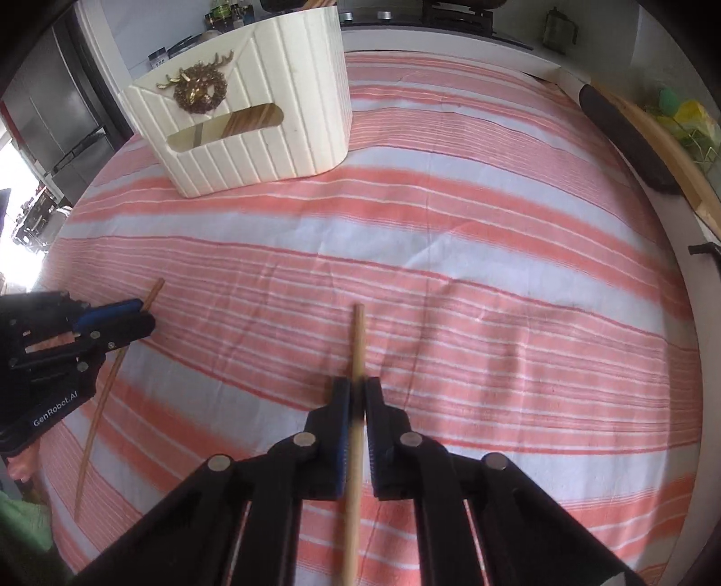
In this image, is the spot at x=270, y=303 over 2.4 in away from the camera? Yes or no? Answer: Yes.
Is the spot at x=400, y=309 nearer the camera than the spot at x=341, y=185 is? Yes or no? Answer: Yes.
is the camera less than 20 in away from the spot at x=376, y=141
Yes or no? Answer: Yes.
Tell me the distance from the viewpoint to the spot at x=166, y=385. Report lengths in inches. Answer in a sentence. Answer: The spot at x=166, y=385 appears at a camera distance of 5 in.
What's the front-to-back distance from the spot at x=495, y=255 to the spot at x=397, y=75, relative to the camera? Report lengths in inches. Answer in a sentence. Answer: From the viewpoint, the spot at x=397, y=75 is farther than the spot at x=495, y=255 by approximately 5 in.
